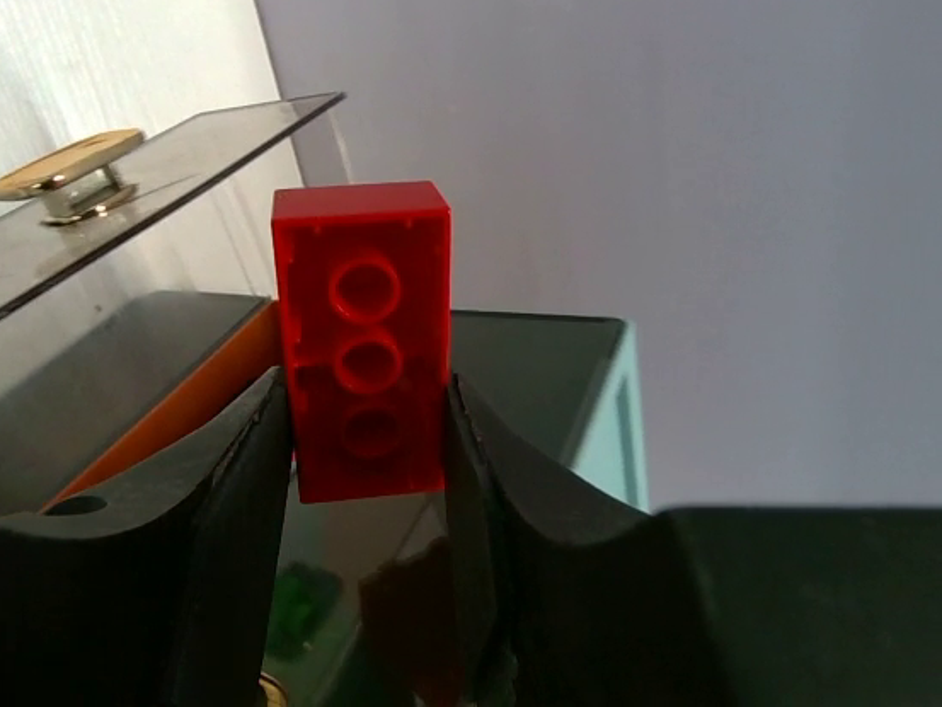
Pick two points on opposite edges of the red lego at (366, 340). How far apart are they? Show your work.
Real size ≈ 3.1 cm
Edge pixels: (283, 347), (449, 335)
Size in pixels = √((449 - 283)² + (347 - 335)²) = 166 px
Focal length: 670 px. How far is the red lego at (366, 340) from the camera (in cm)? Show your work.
Distance = focal length × real size / size in pixels = 670 × 3.1 / 166 = 12.5 cm
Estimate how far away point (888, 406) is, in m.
0.335
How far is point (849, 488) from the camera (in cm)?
36.6
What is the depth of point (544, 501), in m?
0.077
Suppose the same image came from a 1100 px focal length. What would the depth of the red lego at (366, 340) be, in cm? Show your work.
Distance = focal length × real size / size in pixels = 1100 × 3.1 / 166 = 20.5 cm
